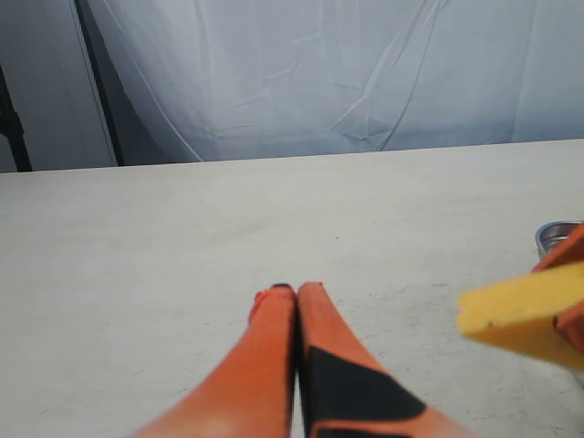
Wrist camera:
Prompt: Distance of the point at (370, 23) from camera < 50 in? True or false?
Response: True.

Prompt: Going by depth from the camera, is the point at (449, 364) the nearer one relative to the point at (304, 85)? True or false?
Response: True.

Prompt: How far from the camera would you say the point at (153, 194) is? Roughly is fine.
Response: 24 in.

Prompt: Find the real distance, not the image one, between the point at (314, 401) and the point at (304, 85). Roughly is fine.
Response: 27 in.

